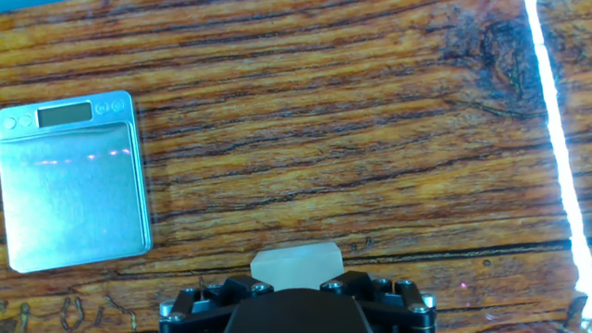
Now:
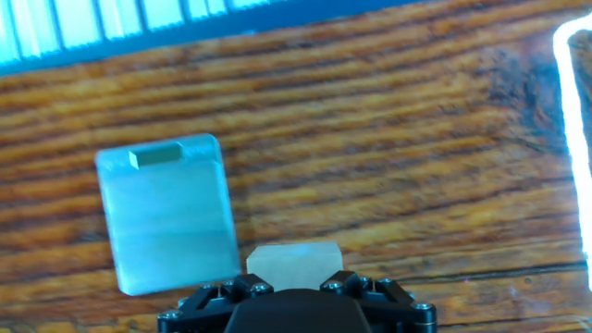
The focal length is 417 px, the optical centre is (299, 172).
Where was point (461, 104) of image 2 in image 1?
[410, 64]
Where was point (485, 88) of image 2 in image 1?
[437, 46]
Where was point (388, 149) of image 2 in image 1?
[329, 112]
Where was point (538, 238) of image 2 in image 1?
[499, 214]
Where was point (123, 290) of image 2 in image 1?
[15, 269]
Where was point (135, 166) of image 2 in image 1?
[37, 127]
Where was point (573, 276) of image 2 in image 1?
[538, 258]
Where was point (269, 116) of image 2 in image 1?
[195, 73]
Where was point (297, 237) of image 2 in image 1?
[224, 211]
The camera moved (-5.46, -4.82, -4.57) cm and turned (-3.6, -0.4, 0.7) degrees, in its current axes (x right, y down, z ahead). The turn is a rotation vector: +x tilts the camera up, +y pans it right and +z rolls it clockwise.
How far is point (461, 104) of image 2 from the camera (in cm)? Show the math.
Same point in image 1: (410, 64)
Lens distortion: small
With the camera's turn undone = (410, 64) rotated by (3.6, 0.4, -0.7) degrees = (414, 34)
Disparity in y = 34 - 104 = -70 px
Pixels from centre = 34 - 172 = -138 px
Depth = (focal length * move down - pixels from centre * move ahead) / disparity = (417 * (-4.82) - (-138) * (-4.57)) / (-70) = (-2009.94 - 630.66) / (-70) = -2640.6 / (-70) = 37.7 cm
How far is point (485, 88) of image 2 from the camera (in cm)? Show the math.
Same point in image 1: (437, 46)
Lens distortion: small
With the camera's turn undone = (437, 46) rotated by (3.6, 0.4, -0.7) degrees = (442, 15)
Disparity in y = 15 - 88 = -73 px
Pixels from centre = 15 - 172 = -157 px
Depth = (focal length * move down - pixels from centre * move ahead) / disparity = (417 * (-4.82) - (-157) * (-4.57)) / (-73) = (-2009.94 - 717.49) / (-73) = -2727.43 / (-73) = 37.4 cm
